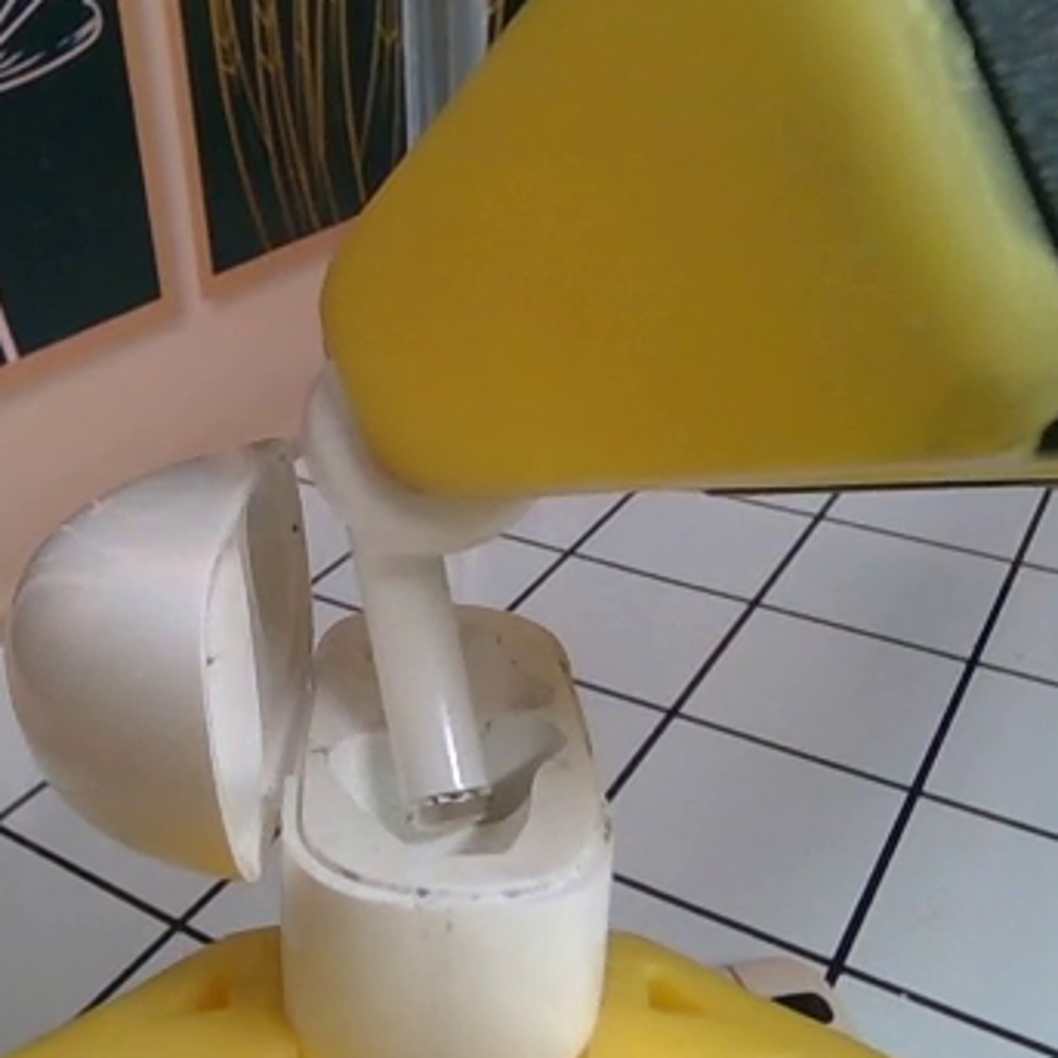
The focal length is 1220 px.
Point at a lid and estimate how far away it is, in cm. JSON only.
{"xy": [165, 609], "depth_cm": 6.8}
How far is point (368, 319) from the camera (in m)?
0.070
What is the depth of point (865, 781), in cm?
47.7
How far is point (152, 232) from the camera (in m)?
0.668
